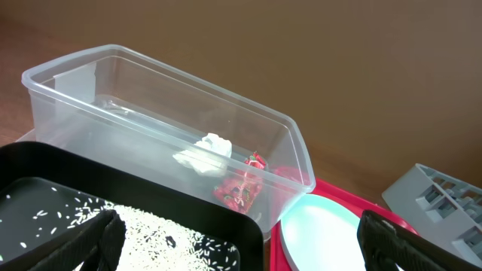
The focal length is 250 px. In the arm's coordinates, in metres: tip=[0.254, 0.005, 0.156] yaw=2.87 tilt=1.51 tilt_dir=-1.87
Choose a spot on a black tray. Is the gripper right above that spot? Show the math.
Black tray: pixel (39, 168)
Where the gripper would land: below the picture
Offset right in the picture ≈ -0.163 m
Offset up in the picture ≈ 0.137 m
Picture right, in the arm's axes = (cos(yaw), sin(yaw)) = (cos(2.87), sin(2.87)) = (-0.963, 0.268)
Picture up, in the arm's axes = (-sin(yaw), cos(yaw)) = (-0.268, -0.963)
Move = offset right × picture right + offset up × picture up = -0.163 × (-0.963, 0.268) + 0.137 × (-0.268, -0.963) = (0.120, -0.176) m
New position = tip + move = (0.254, 0.005) + (0.120, -0.176) = (0.374, -0.171) m
Distance to move = √(0.120² + (-0.176)²) = 0.213 m
Lined up (within 0.02 m)? 0.213 ≥ 0.02, so no
